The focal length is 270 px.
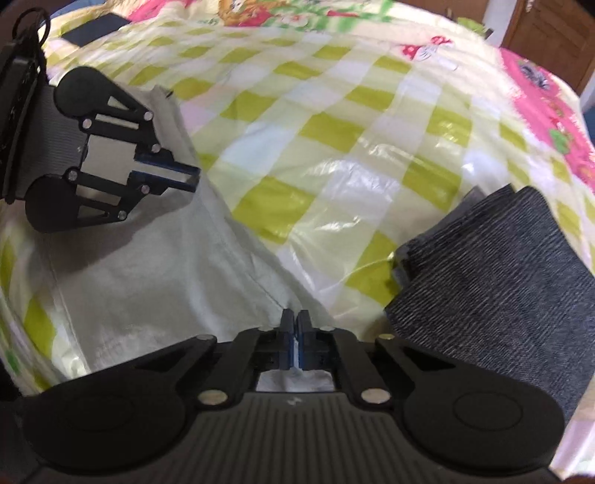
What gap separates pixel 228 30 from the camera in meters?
0.459

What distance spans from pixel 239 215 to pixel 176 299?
0.278 ft

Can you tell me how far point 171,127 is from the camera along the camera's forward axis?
0.909ft

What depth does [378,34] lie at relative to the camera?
432 millimetres

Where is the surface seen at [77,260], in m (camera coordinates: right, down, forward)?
(-0.190, 0.010, 0.192)

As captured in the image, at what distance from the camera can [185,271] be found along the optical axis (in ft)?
0.650

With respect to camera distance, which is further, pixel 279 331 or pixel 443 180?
pixel 443 180

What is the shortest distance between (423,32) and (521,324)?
665 mm

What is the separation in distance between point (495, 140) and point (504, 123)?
102 millimetres

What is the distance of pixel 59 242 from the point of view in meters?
0.197

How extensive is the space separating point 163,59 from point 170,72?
0.069 m

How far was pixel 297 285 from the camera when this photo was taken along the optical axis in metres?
0.179

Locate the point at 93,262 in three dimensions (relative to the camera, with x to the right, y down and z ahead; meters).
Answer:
(-0.171, 0.011, 0.194)

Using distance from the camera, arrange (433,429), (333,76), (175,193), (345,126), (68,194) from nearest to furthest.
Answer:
(433,429) → (68,194) → (175,193) → (345,126) → (333,76)

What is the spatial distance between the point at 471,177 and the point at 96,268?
1.230 feet

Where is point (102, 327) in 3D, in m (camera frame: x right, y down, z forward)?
(-0.144, 0.060, 0.168)

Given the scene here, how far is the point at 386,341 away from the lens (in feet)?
0.275

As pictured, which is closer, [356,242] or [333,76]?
[356,242]

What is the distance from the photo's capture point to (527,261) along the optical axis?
16.0 centimetres

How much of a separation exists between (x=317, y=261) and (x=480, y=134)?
28.6 cm

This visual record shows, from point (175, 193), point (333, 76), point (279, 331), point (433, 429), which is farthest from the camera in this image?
point (333, 76)

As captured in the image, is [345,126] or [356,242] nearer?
[356,242]

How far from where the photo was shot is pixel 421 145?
0.872 feet
